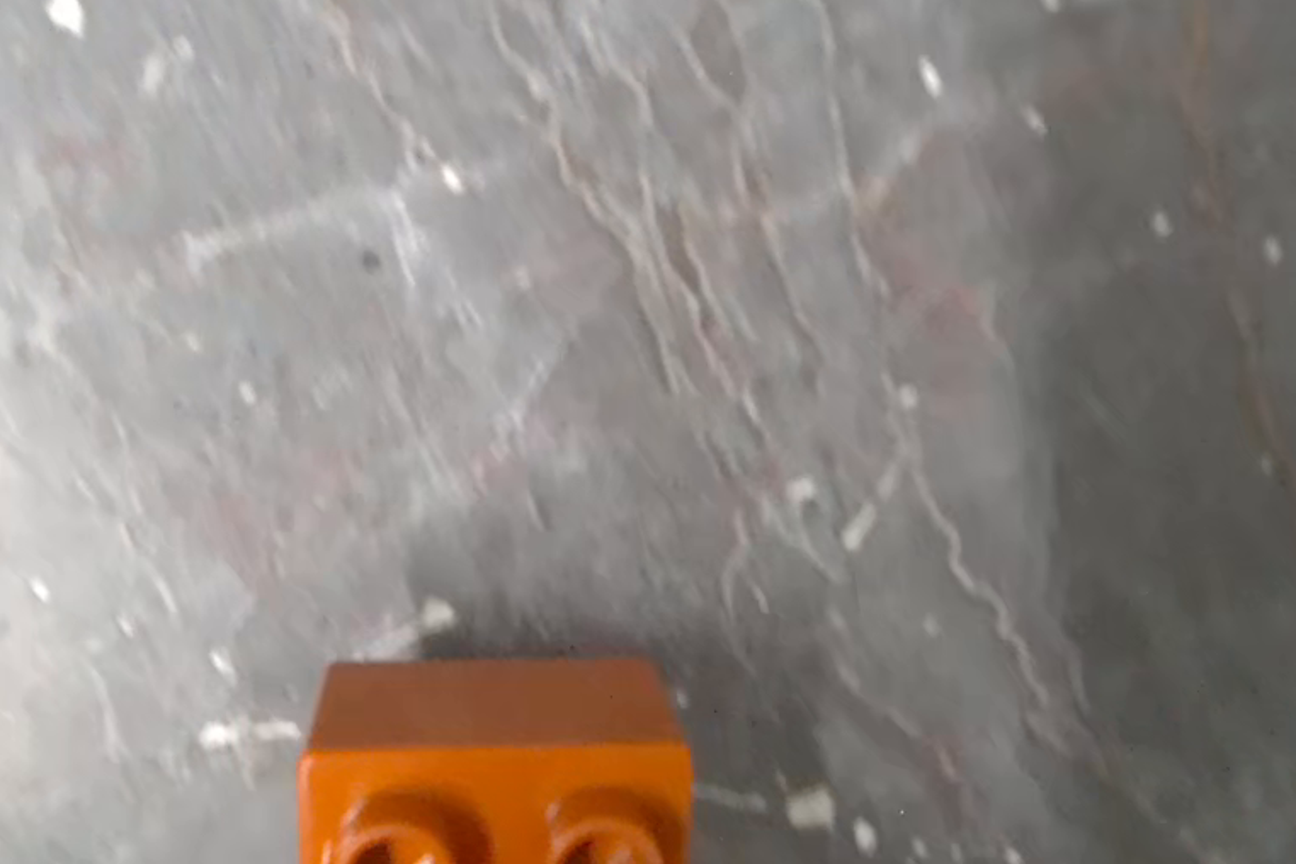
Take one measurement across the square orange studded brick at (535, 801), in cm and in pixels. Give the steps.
True span ≈ 3.1 cm
Edges: (299, 805), (690, 799)
Span in pixels = √((690 - 299)² + (805 - 799)²) = 391 px
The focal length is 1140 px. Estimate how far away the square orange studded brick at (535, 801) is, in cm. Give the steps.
Depth = focal length × true span / span in pixels = 1140 × 3.1 / 391 = 9.0 cm
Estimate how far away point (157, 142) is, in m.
0.110
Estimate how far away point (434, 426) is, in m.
0.118
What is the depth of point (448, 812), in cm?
9.1
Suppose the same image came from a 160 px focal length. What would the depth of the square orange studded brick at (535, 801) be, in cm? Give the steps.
Depth = focal length × true span / span in pixels = 160 × 3.1 / 391 = 1.3 cm
